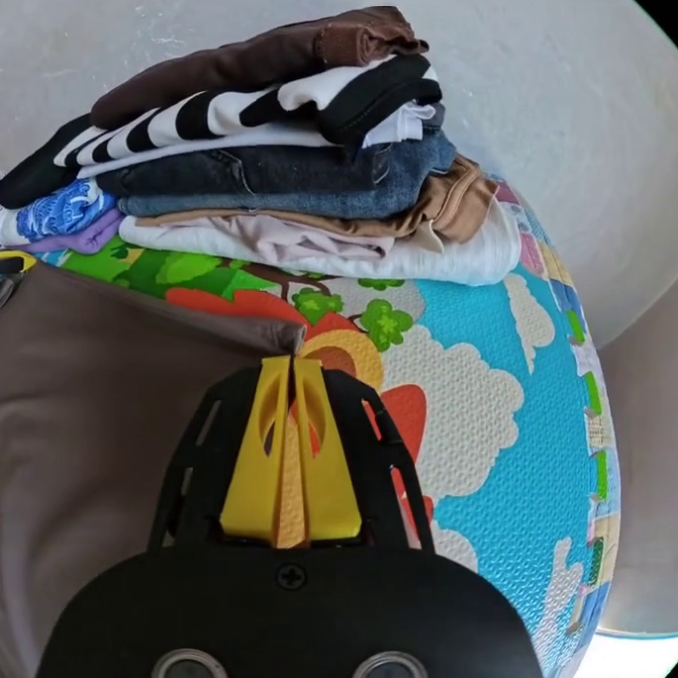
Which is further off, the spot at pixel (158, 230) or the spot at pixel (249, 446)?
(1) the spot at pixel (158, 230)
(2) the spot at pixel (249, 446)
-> 1
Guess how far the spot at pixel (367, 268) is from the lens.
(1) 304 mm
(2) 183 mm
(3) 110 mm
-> 1
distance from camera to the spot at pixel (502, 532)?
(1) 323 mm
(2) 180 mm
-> 2
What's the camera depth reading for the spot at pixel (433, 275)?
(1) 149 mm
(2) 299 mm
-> 2
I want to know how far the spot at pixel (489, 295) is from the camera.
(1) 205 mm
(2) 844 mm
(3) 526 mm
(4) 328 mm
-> 4
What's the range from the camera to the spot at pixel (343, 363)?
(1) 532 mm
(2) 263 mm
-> 2
